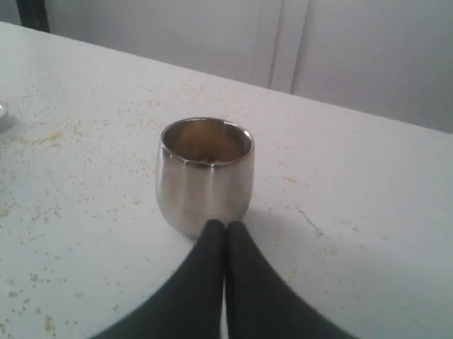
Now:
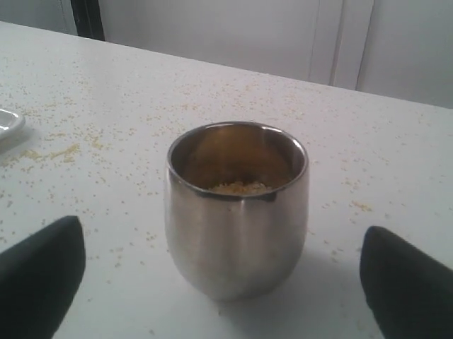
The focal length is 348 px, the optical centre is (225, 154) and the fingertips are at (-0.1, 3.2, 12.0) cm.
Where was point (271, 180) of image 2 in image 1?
[228, 158]
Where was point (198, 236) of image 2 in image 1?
[183, 191]
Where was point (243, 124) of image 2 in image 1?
[212, 120]
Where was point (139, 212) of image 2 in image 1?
[125, 184]
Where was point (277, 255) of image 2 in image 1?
[234, 204]
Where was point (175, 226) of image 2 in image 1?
[166, 187]
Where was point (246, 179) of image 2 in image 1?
[210, 158]
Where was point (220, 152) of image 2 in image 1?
[195, 138]
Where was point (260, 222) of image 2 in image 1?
[223, 182]
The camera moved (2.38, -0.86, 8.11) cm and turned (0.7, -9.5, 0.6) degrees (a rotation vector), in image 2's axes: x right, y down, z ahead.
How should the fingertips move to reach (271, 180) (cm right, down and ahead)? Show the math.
Same point in image 1: (228, 158)
Lens distortion: small
Without the rotation = (228, 158) rotated by (-0.7, 9.5, -0.6) degrees = (286, 162)
Shift in y = 162 - 180 = -18 px
Pixels from centre = 162 - 154 = 8 px
Depth = (focal length * move down - pixels from centre * move ahead) / shift = (348 * (-0.86) - 8 * 8.11) / (-18) = (-299.28 - 64.88) / (-18) = -364.16 / (-18) = 20.2 cm
Right of the camera = (x - centre x) * depth / focal length = (271 - 225) * 20.2 / 348 = 2.7 cm
Down from the camera = (y - centre y) * depth / focal length = (180 - 154) * 20.2 / 348 = 1.5 cm
Offset = (right, down, depth) - fingertips = (2.7, 1.5, 20.2) - (-0.1, 3.2, 12.0) = (2.8, -1.7, 8.2) cm
Between the fingers? no
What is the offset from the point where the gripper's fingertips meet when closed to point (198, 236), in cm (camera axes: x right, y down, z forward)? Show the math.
Same point in image 1: (183, 191)
Lens distortion: small
Without the rotation = (183, 191) rotated by (-0.7, 9.5, -0.6) degrees = (241, 195)
Shift in x = 241 - 198 = 43 px
Pixels from centre = 241 - 225 = 16 px
Depth = (focal length * move right - pixels from centre * move ahead) / shift = (348 * 2.38 - 16 * 8.11) / 43 = (828.24 - 129.76) / 43 = 698.48 / 43 = 16.2 cm
Right of the camera = (x - centre x) * depth / focal length = (198 - 225) * 16.2 / 348 = -1.3 cm
Down from the camera = (y - centre y) * depth / focal length = (236 - 154) * 16.2 / 348 = 3.8 cm
Offset = (right, down, depth) - fingertips = (-1.3, 3.8, 16.2) - (-0.1, 3.2, 12.0) = (-1.2, 0.6, 4.2) cm
Between the fingers? no
